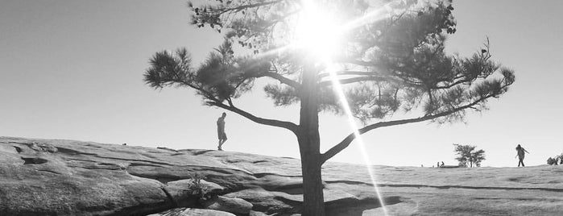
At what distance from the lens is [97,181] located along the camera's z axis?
786 centimetres

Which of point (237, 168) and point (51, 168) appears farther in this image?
point (237, 168)

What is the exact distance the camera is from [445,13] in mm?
7359

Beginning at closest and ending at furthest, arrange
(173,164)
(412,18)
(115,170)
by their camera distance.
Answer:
(412,18)
(115,170)
(173,164)

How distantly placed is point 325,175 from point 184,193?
16.8 feet

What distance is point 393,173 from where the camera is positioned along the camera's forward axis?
42.4 feet

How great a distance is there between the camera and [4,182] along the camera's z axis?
23.1 ft

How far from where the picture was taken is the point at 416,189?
10.4 metres

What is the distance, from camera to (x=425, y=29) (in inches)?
292

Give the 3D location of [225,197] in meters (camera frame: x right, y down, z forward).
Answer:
(-1.26, 2.04, 8.52)

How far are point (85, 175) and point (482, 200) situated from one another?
895 cm

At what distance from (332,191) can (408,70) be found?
3.78m

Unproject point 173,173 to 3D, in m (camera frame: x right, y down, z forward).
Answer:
(-2.76, 1.68, 9.62)

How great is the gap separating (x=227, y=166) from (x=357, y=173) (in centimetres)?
438

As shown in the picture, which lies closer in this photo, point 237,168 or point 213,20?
point 213,20

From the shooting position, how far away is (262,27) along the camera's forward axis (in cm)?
892

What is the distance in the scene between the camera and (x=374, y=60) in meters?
8.21

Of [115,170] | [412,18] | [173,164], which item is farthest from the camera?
[173,164]

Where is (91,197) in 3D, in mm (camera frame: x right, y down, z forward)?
(-3600, 1701, 7113)

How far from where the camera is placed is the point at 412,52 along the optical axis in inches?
304

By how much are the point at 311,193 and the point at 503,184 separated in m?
5.73

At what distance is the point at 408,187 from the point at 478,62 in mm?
4273

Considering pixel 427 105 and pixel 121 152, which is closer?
pixel 427 105
